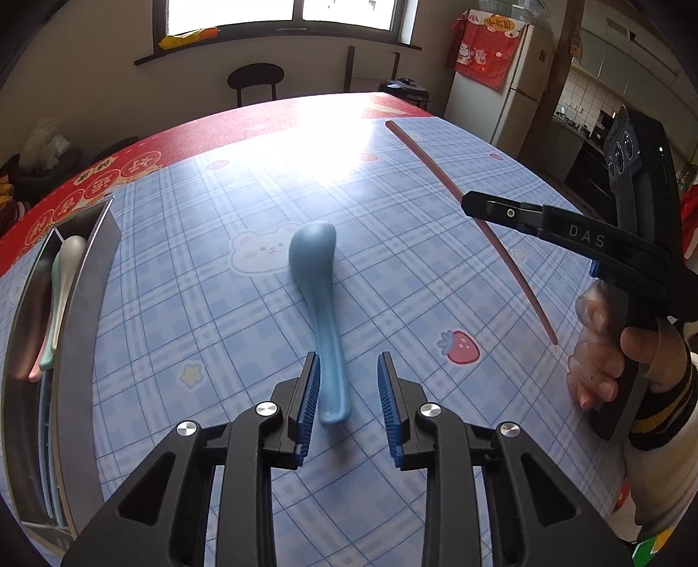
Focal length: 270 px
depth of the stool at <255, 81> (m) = 0.830
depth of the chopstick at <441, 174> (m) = 0.182
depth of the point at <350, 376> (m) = 0.142
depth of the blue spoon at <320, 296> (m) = 0.164
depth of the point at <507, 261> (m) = 0.162
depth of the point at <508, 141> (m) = 1.323
